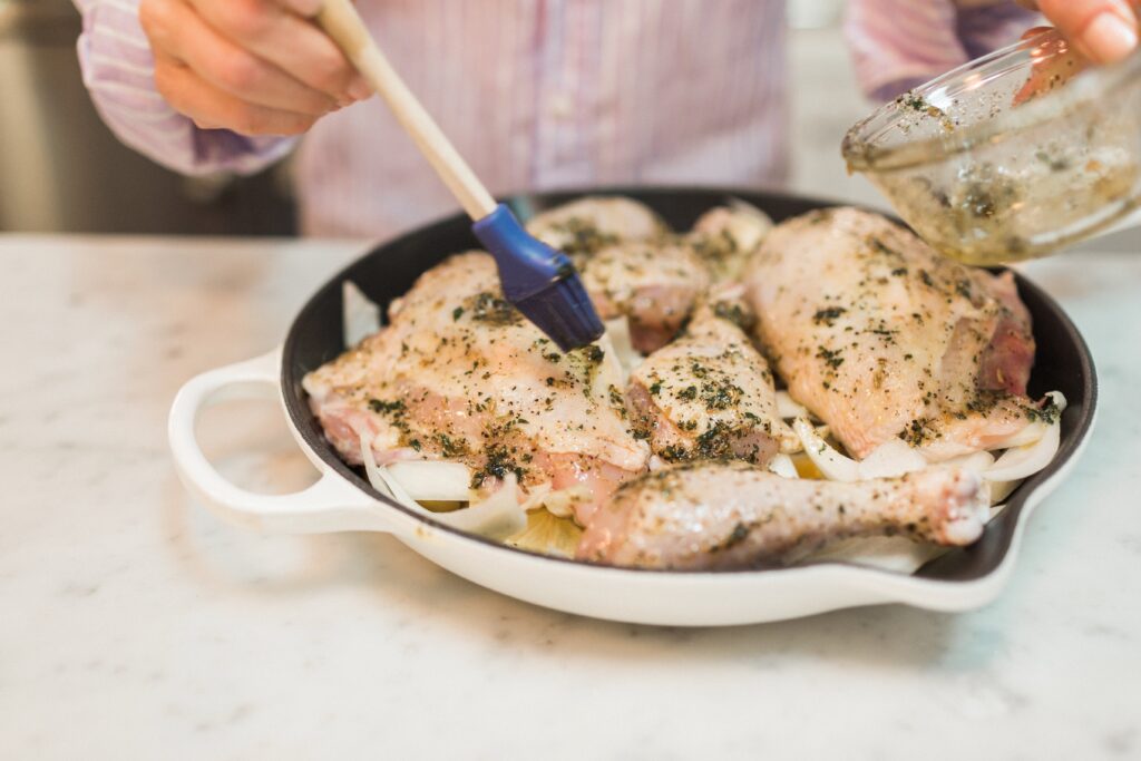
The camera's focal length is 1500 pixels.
distance the skillet handle at [250, 505] and the raw chicken piece at [774, 517] -> Approx. 16 cm.
how far between the white onion slice at [465, 518] and the blue silicone brush head at [539, 281] -> Approx. 8 cm.
distance from camera to the white onion slice at [465, 518]? -> Approx. 48 cm.
What depth would a depth sensor at the camera report for the skillet handle at [250, 505]? -> Approx. 46 cm.
